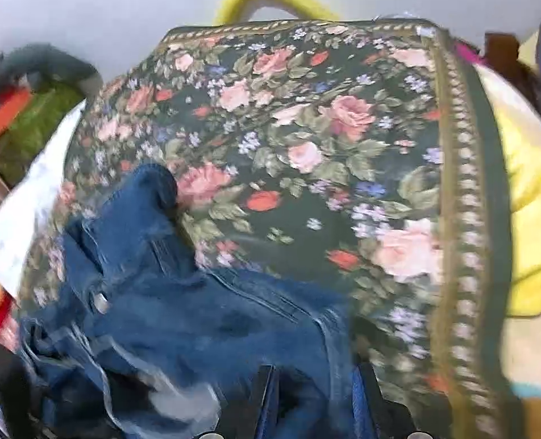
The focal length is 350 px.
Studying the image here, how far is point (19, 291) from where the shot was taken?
1.672 ft

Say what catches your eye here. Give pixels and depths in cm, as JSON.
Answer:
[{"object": "floral bedspread", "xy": [341, 139], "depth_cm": 35.0}]

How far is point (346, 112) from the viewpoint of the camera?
36.1 cm

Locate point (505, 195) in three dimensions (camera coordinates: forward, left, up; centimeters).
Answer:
(25.1, -19.8, 2.9)

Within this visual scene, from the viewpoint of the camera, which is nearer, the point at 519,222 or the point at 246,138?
the point at 519,222

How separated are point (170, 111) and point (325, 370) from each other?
49.7cm

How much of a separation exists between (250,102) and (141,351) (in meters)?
0.380

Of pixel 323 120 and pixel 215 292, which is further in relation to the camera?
pixel 323 120

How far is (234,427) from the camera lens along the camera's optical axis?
0.242 feet

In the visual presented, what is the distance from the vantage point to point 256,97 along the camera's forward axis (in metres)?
0.498

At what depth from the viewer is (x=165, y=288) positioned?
0.865 feet

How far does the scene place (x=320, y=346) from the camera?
184 mm

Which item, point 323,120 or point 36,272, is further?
point 36,272

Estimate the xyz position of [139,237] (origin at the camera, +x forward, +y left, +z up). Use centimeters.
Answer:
(28.0, 11.0, -1.1)

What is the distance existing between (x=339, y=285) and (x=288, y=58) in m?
0.381

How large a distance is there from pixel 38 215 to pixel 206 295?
59.2 centimetres

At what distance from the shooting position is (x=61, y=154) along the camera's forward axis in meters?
0.685

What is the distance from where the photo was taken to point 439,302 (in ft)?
0.783
